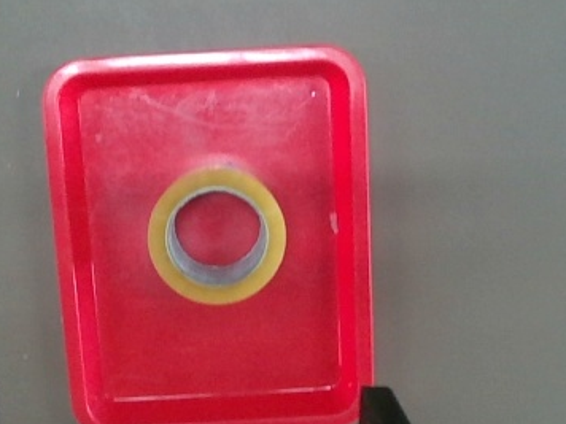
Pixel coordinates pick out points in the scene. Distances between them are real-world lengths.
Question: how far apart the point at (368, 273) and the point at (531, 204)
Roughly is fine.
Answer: 16 centimeters

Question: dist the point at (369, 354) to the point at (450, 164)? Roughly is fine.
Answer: 18 centimeters

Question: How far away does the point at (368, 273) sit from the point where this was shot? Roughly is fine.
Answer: 54 centimeters

